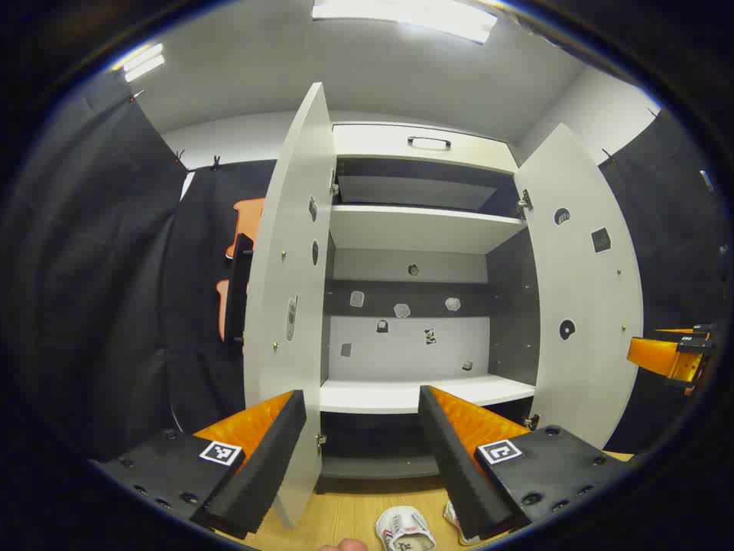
Input: Who's closer to the camera, the handle at pixel (429, 142) or point (334, 277)?
Output: That would be the handle at pixel (429, 142).
Input: Looking at this photo, what's the depth of the white shoe cabinet at pixel (420, 229)? Report lengths in m.
Output: The depth is 0.60m.
Input: State how much farther from the camera point (493, 373) is than point (532, 228). Report lengths in m.
Output: 0.16m behind.
Input: From the camera, how far is point (254, 111)? Report lengths in m.
Output: It's 1.49m away.
Input: Estimate how far from the lens point (469, 282) is. Report lengths in m.
Output: 0.73m or so.
Input: Now determine: point (358, 392) or point (508, 246), which is farther from the camera?
Output: Point (508, 246) sits farther back.
